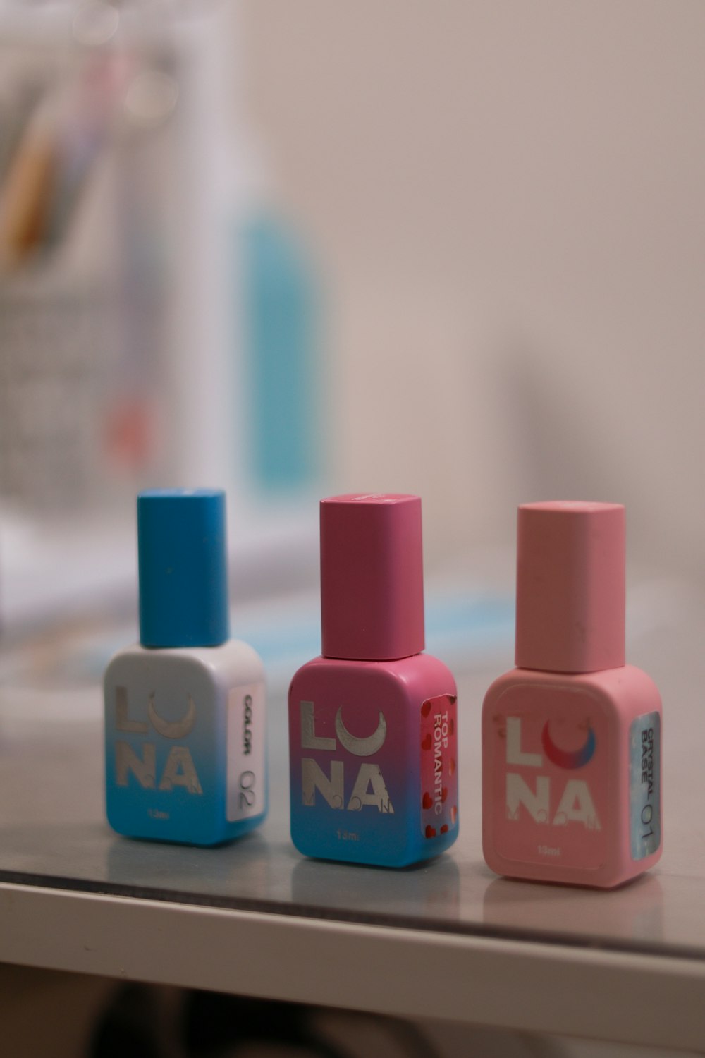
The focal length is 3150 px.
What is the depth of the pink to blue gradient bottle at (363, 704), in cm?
62.5
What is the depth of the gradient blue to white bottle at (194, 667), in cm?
64.4
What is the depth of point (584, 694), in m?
0.612
